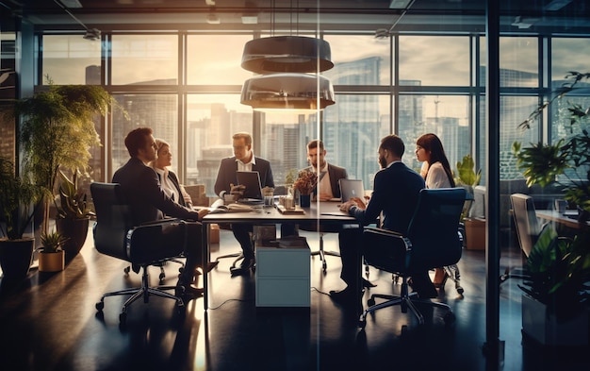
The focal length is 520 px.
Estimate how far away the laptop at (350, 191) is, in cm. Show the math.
Edges: (340, 190), (364, 190)
Real span ≈ 22.0 cm
Span in pixels = 364 - 340 = 24 px
Distance from the camera = focal length × real span / span in pixels = 520 × 22.0 / 24 = 476.7 cm
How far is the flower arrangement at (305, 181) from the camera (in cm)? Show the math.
Edges: (311, 170), (300, 193)
Real span ≈ 23.1 cm
Span in pixels = √((311 - 300)² + (193 - 170)²) = 25 px
Distance from the camera = focal length × real span / span in pixels = 520 × 23.1 / 25 = 480.5 cm
